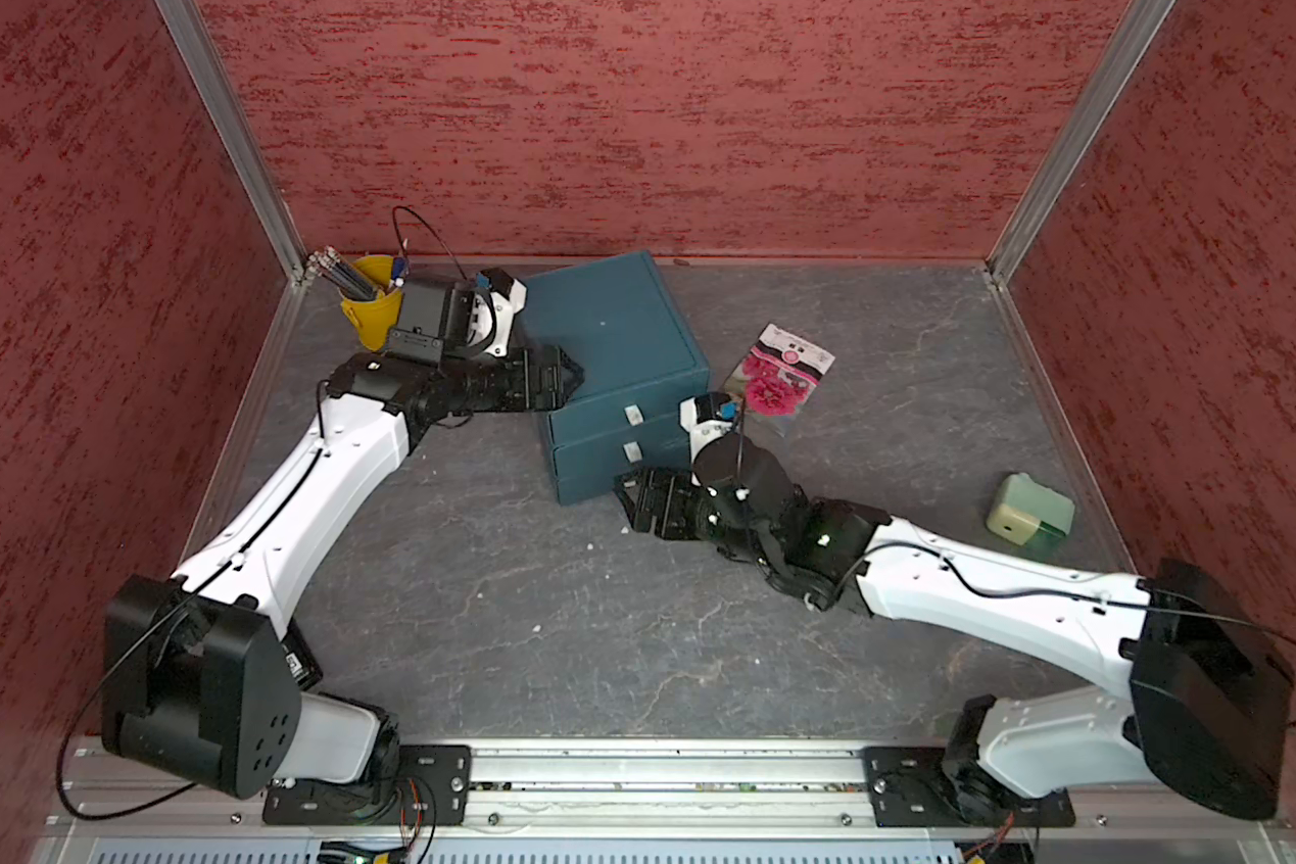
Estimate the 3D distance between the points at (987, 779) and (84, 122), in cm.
107.9
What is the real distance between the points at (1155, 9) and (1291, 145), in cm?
27.0
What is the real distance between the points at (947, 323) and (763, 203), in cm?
34.6
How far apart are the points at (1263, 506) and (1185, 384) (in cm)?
15.8
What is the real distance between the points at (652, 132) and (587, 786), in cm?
82.3
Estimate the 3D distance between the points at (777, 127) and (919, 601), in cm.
72.8
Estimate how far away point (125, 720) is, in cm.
43.6
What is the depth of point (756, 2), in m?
0.925
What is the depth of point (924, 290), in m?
1.203
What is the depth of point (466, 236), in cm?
123.8
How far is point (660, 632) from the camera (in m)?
0.855
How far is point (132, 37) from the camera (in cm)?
85.6
